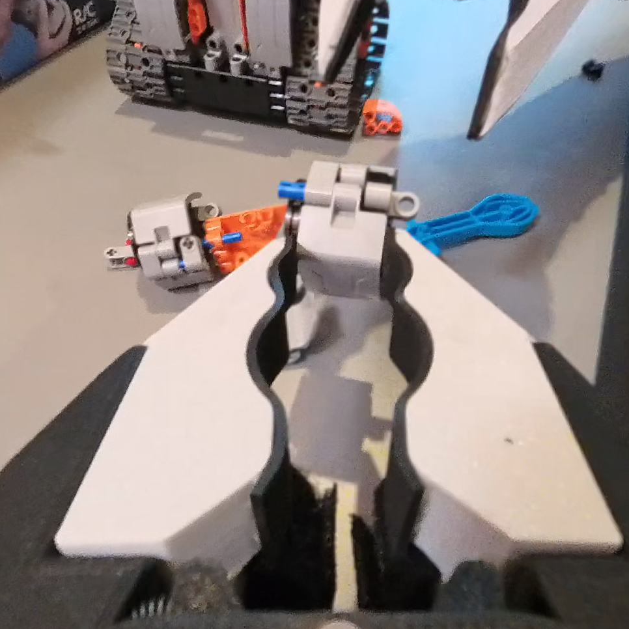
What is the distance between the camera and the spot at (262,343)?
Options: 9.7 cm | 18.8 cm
9.7 cm
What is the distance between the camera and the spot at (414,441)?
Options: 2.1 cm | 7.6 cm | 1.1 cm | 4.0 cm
7.6 cm
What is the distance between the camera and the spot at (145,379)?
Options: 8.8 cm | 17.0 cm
8.8 cm
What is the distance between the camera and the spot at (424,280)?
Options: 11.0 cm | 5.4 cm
11.0 cm
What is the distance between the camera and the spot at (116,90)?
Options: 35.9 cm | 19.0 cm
35.9 cm
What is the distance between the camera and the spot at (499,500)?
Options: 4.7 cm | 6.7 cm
6.7 cm
